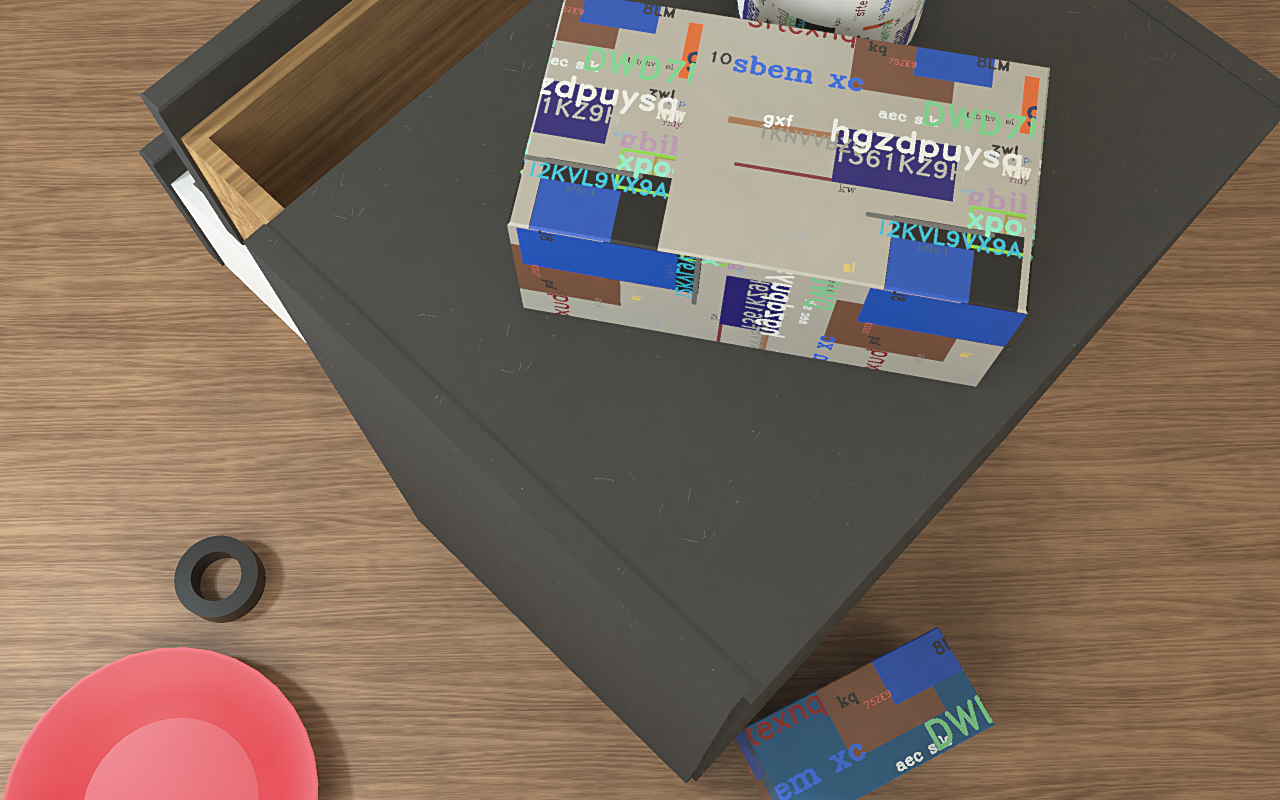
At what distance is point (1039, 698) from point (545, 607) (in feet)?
1.17

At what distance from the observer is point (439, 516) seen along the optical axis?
698mm

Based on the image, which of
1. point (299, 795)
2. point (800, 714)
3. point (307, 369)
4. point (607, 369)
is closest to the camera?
point (607, 369)

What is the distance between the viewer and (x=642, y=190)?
401 mm

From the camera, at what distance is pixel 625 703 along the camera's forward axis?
0.69 m

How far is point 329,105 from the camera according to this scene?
569mm

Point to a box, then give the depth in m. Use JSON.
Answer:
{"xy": [781, 189], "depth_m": 0.401}

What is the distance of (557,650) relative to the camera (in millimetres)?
769

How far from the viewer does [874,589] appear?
2.709 feet

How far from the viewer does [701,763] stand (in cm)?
67.5

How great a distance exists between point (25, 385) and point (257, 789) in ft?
1.07

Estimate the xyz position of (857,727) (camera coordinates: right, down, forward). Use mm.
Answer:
(122, 184, 715)

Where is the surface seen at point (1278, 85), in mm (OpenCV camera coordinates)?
(246, -121, 490)

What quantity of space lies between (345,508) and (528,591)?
0.834ft

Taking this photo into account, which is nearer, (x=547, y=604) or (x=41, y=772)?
(x=547, y=604)

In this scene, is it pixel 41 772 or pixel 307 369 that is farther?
pixel 307 369

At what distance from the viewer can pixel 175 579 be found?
2.649 ft

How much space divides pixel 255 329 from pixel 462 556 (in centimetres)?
23.8
